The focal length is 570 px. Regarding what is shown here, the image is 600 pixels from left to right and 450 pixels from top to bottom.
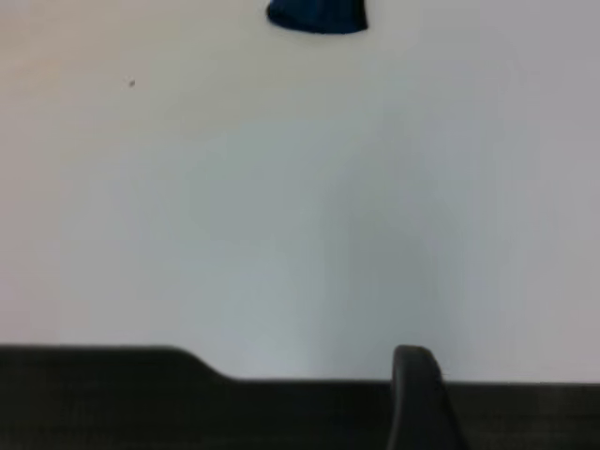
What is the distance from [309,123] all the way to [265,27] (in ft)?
0.391

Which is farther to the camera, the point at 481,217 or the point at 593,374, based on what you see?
the point at 481,217

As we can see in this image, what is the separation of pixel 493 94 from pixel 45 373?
46.5 centimetres

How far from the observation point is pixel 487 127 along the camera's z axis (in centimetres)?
53.1

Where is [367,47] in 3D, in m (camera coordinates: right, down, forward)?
(0.071, -0.181, 0.567)

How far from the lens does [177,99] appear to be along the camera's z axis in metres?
0.550

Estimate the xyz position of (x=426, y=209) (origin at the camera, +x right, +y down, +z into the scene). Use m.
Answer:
(0.115, -0.018, 0.503)

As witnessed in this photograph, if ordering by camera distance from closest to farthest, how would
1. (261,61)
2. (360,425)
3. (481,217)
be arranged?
(360,425), (481,217), (261,61)

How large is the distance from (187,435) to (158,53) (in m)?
0.360

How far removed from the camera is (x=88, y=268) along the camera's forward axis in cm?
49.0

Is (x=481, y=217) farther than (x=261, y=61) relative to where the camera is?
No

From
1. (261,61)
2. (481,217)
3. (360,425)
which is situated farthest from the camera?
(261,61)

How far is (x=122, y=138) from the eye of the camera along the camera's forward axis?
1.756 ft

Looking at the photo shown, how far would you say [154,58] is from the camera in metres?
0.567

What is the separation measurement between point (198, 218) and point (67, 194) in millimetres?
121

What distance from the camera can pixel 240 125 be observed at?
1.766 ft

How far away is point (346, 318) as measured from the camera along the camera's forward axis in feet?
1.539

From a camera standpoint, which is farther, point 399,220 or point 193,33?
point 193,33

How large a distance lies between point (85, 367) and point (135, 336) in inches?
1.77

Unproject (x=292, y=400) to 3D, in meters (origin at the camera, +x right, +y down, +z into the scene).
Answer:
(-0.002, 0.134, 0.446)

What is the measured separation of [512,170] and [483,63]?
0.116 meters

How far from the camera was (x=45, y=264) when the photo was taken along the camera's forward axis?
0.492 m

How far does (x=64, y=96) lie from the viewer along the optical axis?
0.553m
